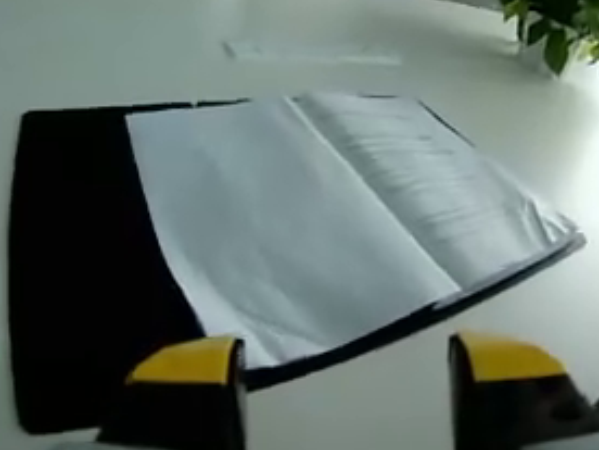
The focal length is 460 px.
[request] How far is the surface at (463, 353) from me, looking through this camera? I need it in cm. Use a full sentence.
[reply] The surface at (463, 353) is at a depth of 10.5 cm.
[request] Do you think the surface at (534, 277) or the surface at (9, 392) is closer to the camera? Use a full sentence.
[reply] Out of the surface at (534, 277) and the surface at (9, 392), closest to the camera is the surface at (9, 392).
[request] Need depth of the surface at (561, 151) from the camera. I need it in cm. Use a full sentence.
[reply] In camera coordinates, the surface at (561, 151) has a depth of 56.9 cm.
[request] Can you tell how far the surface at (330, 57) is from the camera? I need it in cm. Use a full sentence.
[reply] From the viewpoint of this photo, the surface at (330, 57) is 67.0 cm away.
[request] If I'm looking through this camera, how far away is the surface at (222, 138)? I need it in cm. Use a full sentence.
[reply] The depth of the surface at (222, 138) is 42.8 cm.
[request] please estimate depth for the surface at (398, 170)
I need it in cm. Use a full sentence.
[reply] From the look of it, the surface at (398, 170) is 42.2 cm from the camera.
[request] How far is the surface at (9, 392) to the surface at (330, 57)? I need it in cm. Use a full sentence.
[reply] The Euclidean distance from the surface at (9, 392) to the surface at (330, 57) measures 62.1 cm.
